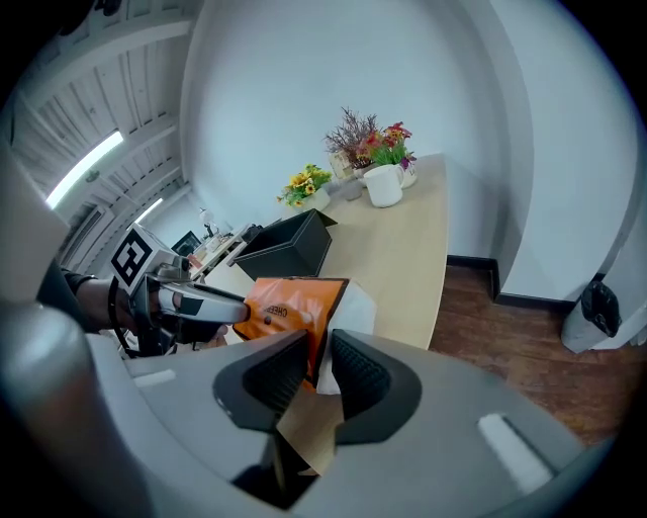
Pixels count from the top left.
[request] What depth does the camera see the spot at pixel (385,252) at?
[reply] 26.1 cm.
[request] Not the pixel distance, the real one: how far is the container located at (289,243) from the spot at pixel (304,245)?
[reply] 3.4 cm.
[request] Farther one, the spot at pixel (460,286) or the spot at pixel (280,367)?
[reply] The spot at pixel (460,286).
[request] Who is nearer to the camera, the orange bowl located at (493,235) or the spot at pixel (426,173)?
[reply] I can't tell, because I don't see any orange bowl.
